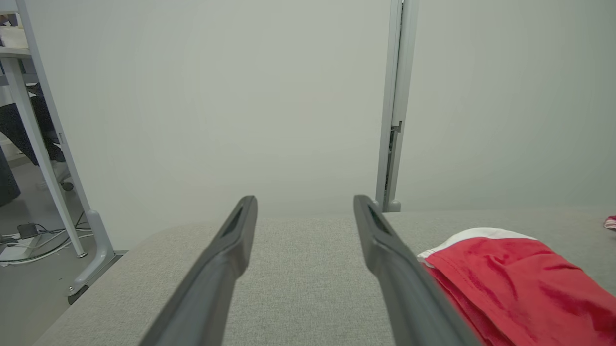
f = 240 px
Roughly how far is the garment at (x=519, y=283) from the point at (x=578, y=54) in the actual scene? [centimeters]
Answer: 92.2
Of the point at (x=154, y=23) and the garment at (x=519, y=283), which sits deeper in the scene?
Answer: point at (x=154, y=23)
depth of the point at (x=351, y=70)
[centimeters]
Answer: 69.4
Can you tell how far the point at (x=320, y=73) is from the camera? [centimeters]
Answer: 69.1
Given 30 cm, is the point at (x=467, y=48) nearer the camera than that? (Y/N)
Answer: N.
